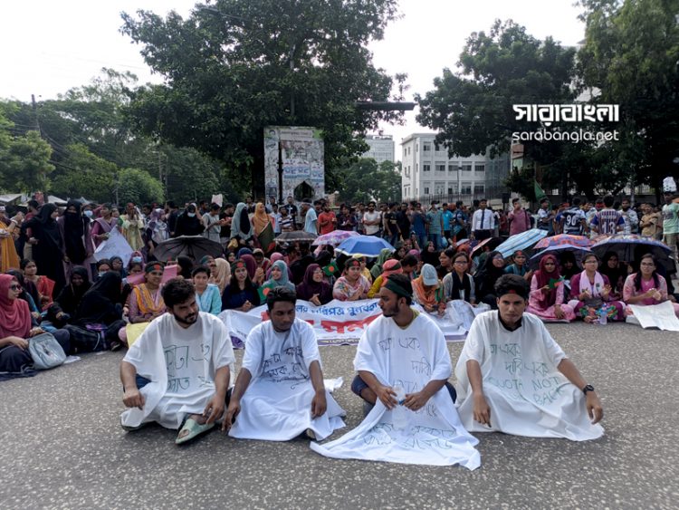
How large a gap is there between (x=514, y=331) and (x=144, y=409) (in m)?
2.77

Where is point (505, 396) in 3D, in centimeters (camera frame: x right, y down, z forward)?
(120, 102, 367)

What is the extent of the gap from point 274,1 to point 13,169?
70.3 ft

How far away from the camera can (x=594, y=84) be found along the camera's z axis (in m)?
21.9

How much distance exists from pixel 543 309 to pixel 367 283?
2658mm

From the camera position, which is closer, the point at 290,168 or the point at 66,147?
the point at 290,168

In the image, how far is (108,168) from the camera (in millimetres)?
41281

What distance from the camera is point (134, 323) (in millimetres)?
6270

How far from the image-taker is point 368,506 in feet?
9.12

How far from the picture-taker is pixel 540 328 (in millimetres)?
3732

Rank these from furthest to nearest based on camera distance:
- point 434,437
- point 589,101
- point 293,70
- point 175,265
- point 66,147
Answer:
point 66,147 > point 589,101 > point 293,70 > point 175,265 > point 434,437

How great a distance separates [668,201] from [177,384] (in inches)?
489

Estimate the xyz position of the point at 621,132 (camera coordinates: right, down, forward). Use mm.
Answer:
(12042, -5219, 21609)

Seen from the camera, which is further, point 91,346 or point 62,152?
point 62,152

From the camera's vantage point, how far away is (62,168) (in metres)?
41.8

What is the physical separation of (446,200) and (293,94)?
31.3m

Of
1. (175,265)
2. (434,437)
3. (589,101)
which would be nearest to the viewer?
(434,437)

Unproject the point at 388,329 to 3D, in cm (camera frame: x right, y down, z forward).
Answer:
(37, 55, 378)

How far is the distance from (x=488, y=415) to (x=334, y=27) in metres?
16.6

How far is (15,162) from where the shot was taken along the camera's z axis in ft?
96.0

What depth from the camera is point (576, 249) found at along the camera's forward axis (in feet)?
26.3

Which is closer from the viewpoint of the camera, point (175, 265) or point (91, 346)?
point (91, 346)

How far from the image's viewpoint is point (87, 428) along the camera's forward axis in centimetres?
392
